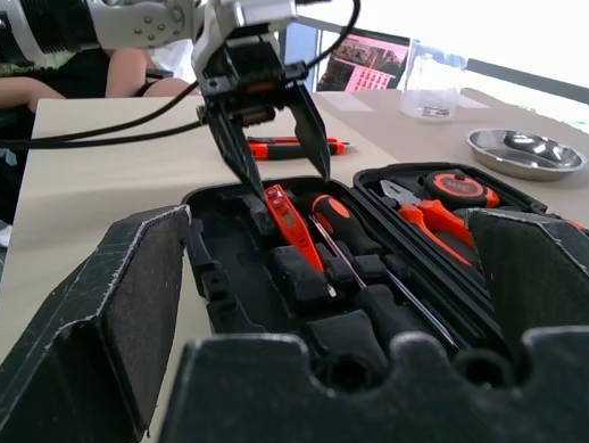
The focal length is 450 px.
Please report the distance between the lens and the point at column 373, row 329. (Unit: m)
roughly 0.251 metres

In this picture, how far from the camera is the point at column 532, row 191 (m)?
roughly 0.491 metres

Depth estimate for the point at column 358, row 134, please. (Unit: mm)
roughly 608 millimetres

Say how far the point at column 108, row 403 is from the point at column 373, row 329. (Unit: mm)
roughly 202 millimetres

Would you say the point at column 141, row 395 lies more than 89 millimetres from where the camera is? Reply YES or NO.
NO

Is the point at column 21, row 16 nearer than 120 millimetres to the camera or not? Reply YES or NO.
NO

